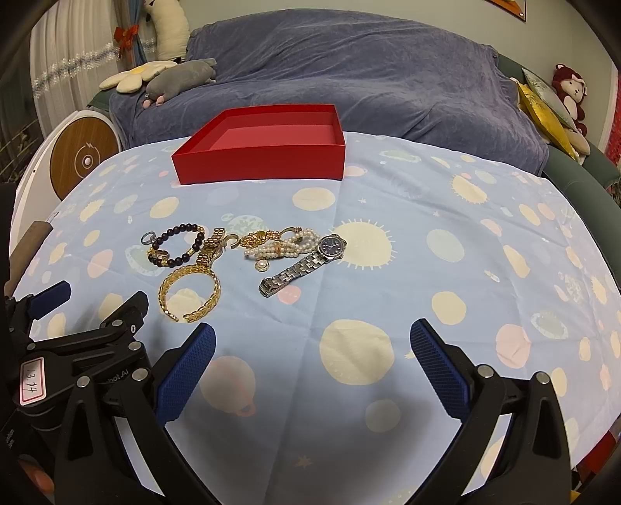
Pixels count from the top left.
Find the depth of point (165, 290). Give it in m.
Roughly 0.189 m.
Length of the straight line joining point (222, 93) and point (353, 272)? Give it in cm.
My estimate is 100.7 cm.
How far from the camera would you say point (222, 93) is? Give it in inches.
Roughly 31.8 in.
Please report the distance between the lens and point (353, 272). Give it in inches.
About 8.1 in from the camera.
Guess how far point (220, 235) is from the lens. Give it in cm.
Point (220, 235) sits about 23.3 cm away.
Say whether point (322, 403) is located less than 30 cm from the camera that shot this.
Yes
